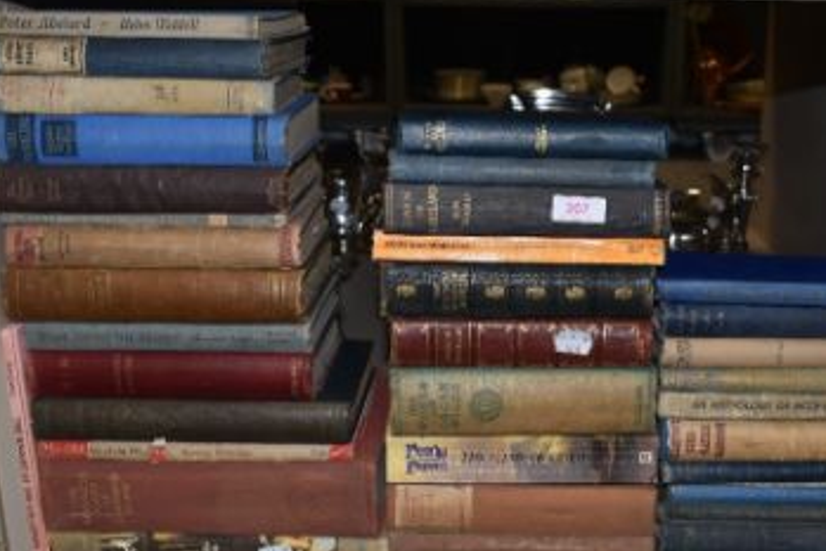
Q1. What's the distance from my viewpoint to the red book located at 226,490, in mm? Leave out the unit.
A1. 1044

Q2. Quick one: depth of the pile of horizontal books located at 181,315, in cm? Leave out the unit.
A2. 101.6

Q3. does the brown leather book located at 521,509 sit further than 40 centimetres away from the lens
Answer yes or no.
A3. Yes

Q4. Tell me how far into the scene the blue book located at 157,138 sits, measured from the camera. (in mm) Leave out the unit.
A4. 997

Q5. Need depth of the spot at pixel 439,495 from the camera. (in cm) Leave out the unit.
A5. 104.5

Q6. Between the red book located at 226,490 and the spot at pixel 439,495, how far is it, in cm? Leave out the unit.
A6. 14.3

